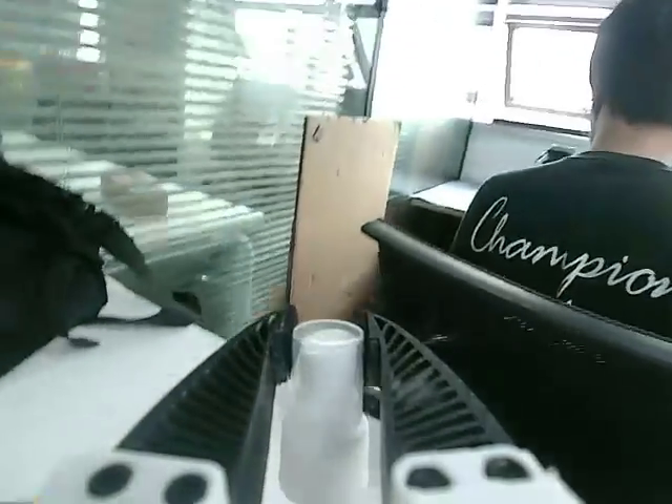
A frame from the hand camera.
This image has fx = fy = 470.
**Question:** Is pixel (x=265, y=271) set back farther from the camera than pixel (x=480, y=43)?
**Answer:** No

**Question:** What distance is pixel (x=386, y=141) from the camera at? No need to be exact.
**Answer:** 109 cm

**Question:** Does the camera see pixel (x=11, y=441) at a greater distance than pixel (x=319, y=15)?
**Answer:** No

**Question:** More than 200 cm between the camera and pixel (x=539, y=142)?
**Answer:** No

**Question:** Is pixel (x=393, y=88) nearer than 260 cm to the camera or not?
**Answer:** Yes

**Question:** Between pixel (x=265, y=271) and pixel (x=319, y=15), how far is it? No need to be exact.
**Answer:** 53 cm

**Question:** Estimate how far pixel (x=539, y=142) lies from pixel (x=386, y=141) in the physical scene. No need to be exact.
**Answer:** 64 cm

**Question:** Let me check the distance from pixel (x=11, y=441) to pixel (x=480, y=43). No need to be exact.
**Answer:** 151 cm

